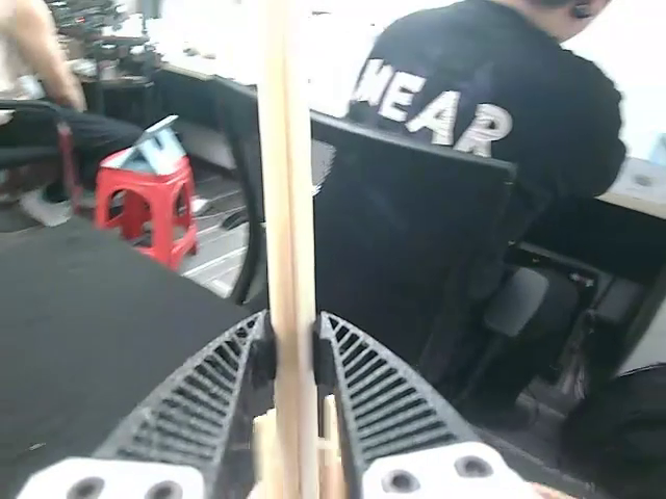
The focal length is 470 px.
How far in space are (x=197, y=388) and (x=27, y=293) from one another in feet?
1.62

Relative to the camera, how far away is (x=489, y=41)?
0.62m

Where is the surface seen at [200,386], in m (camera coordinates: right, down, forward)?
(-0.026, 0.030, 0.098)

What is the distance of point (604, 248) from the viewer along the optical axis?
4.360 feet

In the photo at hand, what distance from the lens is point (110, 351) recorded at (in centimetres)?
44.2

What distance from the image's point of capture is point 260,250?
81.3 cm

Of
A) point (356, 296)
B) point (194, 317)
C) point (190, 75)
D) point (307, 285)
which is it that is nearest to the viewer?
point (307, 285)

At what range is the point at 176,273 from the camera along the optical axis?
55.4 cm

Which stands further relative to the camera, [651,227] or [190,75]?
[190,75]

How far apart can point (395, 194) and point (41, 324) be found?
0.42 metres

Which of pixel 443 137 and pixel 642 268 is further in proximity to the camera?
pixel 642 268

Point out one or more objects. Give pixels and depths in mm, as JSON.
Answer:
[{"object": "held chopsticks", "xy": [286, 186], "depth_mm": 121}]

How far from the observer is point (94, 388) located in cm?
40.6

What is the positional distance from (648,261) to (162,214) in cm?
143.8

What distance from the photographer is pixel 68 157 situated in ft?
5.48

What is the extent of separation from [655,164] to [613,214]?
0.28 m

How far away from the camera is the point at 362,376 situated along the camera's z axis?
0.334ft

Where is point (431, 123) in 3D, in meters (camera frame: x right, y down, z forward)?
(0.141, -0.161, 0.639)
